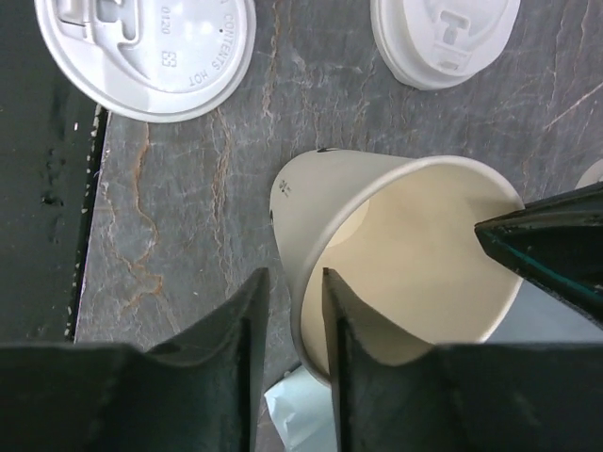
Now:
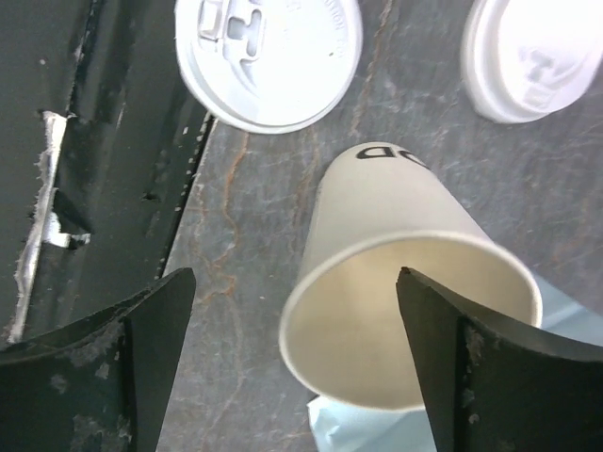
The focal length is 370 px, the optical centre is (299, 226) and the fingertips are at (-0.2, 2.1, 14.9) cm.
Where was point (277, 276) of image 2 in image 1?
[207, 270]
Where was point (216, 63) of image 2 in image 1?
[89, 51]
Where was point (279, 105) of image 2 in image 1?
[171, 91]
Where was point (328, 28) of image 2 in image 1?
[212, 3]
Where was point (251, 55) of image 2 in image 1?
[129, 38]
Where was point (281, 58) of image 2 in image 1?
[165, 39]
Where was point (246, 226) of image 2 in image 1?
[164, 221]
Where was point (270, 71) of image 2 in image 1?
[156, 54]
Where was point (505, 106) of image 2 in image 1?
[424, 73]
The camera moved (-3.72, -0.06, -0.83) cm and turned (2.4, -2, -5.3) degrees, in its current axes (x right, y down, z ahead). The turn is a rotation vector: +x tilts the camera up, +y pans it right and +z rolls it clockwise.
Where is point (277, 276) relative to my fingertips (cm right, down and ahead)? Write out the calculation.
Same point in image 1: (207, 270)
Lens distortion: small
Corrected for the turn = (207, 270) rotated by (-2.4, 2, 5.3) degrees = (216, 277)
Parallax in x = 216 - 277 = -61 px
Pixels from centre = 216 - 299 = -83 px
Depth = (focal length × move right - pixels from centre × move ahead) / parallax = (370 × (-3.72) - (-83) × (-0.83)) / (-61) = (-1376.4 - 68.89) / (-61) = -1445.29 / (-61) = 23.7 cm
Right of the camera = (x - centre x) × depth / focal length = (277 - 299) × 23.7 / 370 = -1.4 cm
Down from the camera = (y - centre y) × depth / focal length = (276 - 226) × 23.7 / 370 = 3.2 cm
From the fingertips = (right, down, depth) - fingertips = (-1.4, 3.2, 23.7) - (-0.2, 2.1, 14.9) = (-1.2, 1.1, 8.8) cm
Between the fingers? no
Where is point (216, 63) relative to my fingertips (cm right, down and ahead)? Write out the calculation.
Same point in image 1: (89, 51)
Lens distortion: small
Corrected for the turn = (89, 51) rotated by (-2.4, 2, 5.3) degrees = (125, 55)
Parallax in x = 125 - 216 = -91 px
Pixels from centre = 125 - 299 = -174 px
Depth = (focal length × move right - pixels from centre × move ahead) / parallax = (370 × (-3.72) - (-174) × (-0.83)) / (-91) = (-1376.4 - 144.42) / (-91) = -1520.82 / (-91) = 16.7 cm
Right of the camera = (x - centre x) × depth / focal length = (216 - 299) × 16.7 / 370 = -3.7 cm
Down from the camera = (y - centre y) × depth / focal length = (63 - 226) × 16.7 / 370 = -7.4 cm
From the fingertips = (right, down, depth) - fingertips = (-3.7, -7.4, 16.7) - (-0.2, 2.1, 14.9) = (-3.5, -9.5, 1.8) cm
Between the fingers? no
